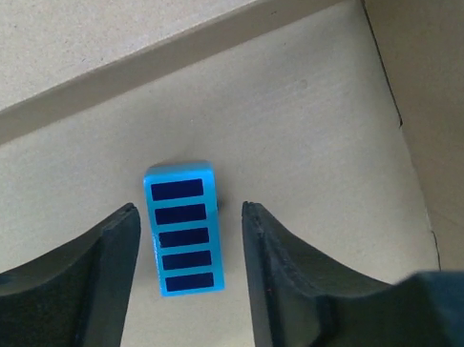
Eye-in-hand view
the box at (346, 111) range from camera ... 0.17 meters.
the box at (346, 111) offset from gripper (L/R) ... Right: 0.07 meters.
